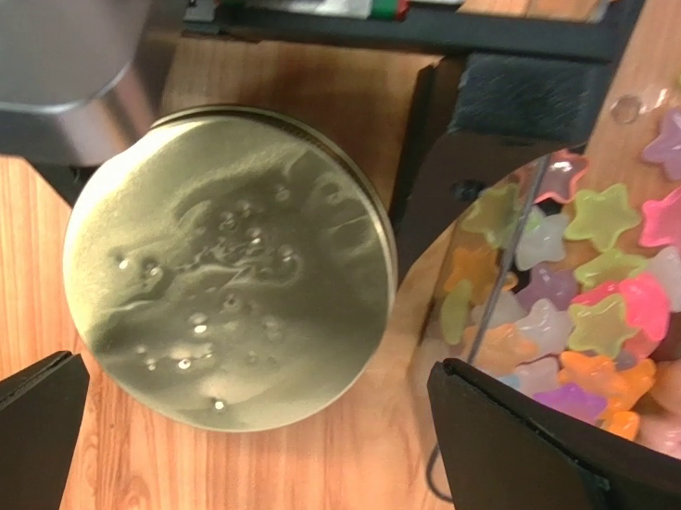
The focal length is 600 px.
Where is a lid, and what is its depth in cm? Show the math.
Position in the image: (229, 266)
Edges: (106, 372), (359, 170)
Size in the image = sqrt((359 - 106)^2 + (372 - 170)^2) = 324 px
True size ≈ 8.2 cm
Distance = focal length * true size / size in the image = 600 * 8.2 / 324 = 15.2 cm
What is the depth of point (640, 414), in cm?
19.8
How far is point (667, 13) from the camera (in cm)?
17.3
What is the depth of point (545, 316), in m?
0.20
